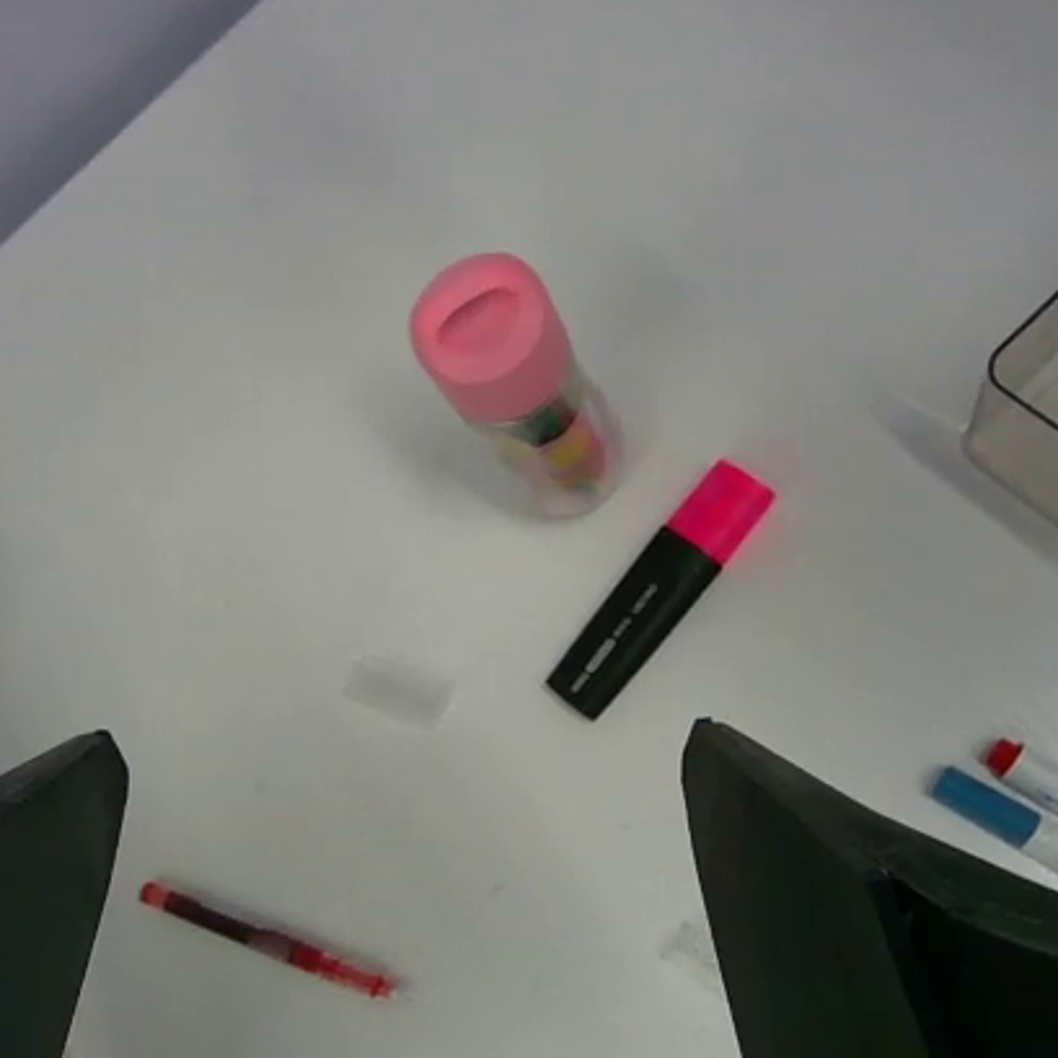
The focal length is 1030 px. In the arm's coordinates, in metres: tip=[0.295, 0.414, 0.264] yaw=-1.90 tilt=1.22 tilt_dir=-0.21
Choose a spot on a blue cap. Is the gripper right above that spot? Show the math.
Blue cap: pixel (963, 792)
Going straight down, the gripper lands at: (638, 869)
Gap right in the picture ≈ 0.105 m
Gap up in the picture ≈ 0.019 m
Picture right, in the arm's axes = (cos(yaw), sin(yaw)) = (cos(-1.90), sin(-1.90)) = (-0.323, -0.946)
Picture up, in the arm's axes = (-sin(yaw), cos(yaw)) = (0.946, -0.323)
Move = gap right * picture right + gap up * picture up = 0.105 * (-0.323, -0.946) + 0.019 * (0.946, -0.323) = (-0.016, -0.105) m
Goal = tip + move = (0.295, 0.414) + (-0.016, -0.105) = (0.279, 0.309) m
Distance to move = sqrt((-0.016)^2 + (-0.105)^2) = 0.106 m
Lined up (within 0.02 m)? 0.106 >= 0.02, so no
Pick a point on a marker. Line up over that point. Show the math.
Marker: pixel (1033, 777)
Going straight down, the gripper lands at: (638, 869)
Gap right in the picture ≈ 0.127 m
Gap up in the picture ≈ 0.023 m
Picture right, in the arm's axes = (cos(yaw), sin(yaw)) = (cos(-1.90), sin(-1.90)) = (-0.323, -0.946)
Picture up, in the arm's axes = (-sin(yaw), cos(yaw)) = (0.946, -0.323)
Move = gap right * picture right + gap up * picture up = 0.127 * (-0.323, -0.946) + 0.023 * (0.946, -0.323) = (-0.019, -0.128) m
Goal = tip + move = (0.295, 0.414) + (-0.019, -0.128) = (0.276, 0.286) m
Distance to move = sqrt((-0.019)^2 + (-0.128)^2) = 0.129 m
Lined up to begin with (within 0.02 m)? 0.129 >= 0.02, so no
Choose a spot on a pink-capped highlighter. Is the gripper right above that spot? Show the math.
Pink-capped highlighter: pixel (699, 539)
Going straight down, the gripper lands at: (638, 869)
Gap right in the picture ≈ 0.032 m
Gap up in the picture ≈ 0.111 m
Picture right, in the arm's axes = (cos(yaw), sin(yaw)) = (cos(-1.90), sin(-1.90)) = (-0.323, -0.946)
Picture up, in the arm's axes = (-sin(yaw), cos(yaw)) = (0.946, -0.323)
Move = gap right * picture right + gap up * picture up = 0.032 * (-0.323, -0.946) + 0.111 * (0.946, -0.323) = (0.095, -0.066) m
Goal = tip + move = (0.295, 0.414) + (0.095, -0.066) = (0.390, 0.348) m
Distance to move = sqrt(0.095^2 + (-0.066)^2) = 0.116 m
Lined up (within 0.02 m)? 0.116 >= 0.02, so no
